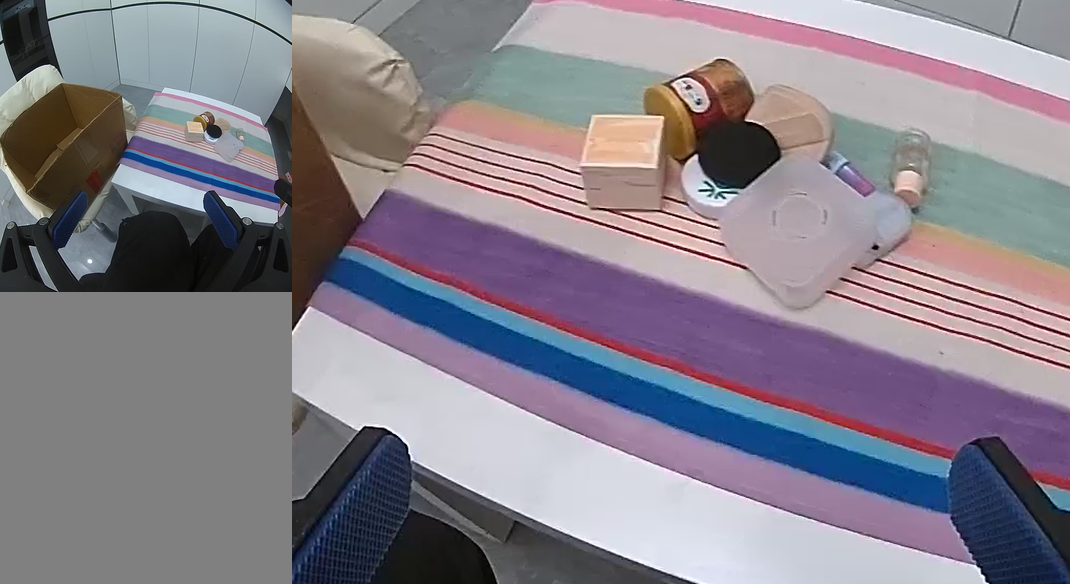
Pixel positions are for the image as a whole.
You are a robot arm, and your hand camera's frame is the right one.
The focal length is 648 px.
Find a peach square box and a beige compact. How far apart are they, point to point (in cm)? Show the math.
Peach square box: at (626, 159), depth ≈ 41.6 cm
Beige compact: at (791, 116), depth ≈ 43.4 cm
Difference in the image plane ≈ 11.6 cm
Depth difference = 43.4 − 41.6 = 1.8 cm
Straight-line distance = √(difference in the image plane² + depth difference²) = √(11.6² + 1.8²) = 11.7 cm
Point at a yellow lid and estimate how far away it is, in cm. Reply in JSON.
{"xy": [670, 119], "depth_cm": 44.5}
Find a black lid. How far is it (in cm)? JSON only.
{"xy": [734, 168], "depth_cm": 43.4}
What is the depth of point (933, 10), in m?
1.221
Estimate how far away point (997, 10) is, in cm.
114.1
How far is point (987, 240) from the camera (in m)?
0.420
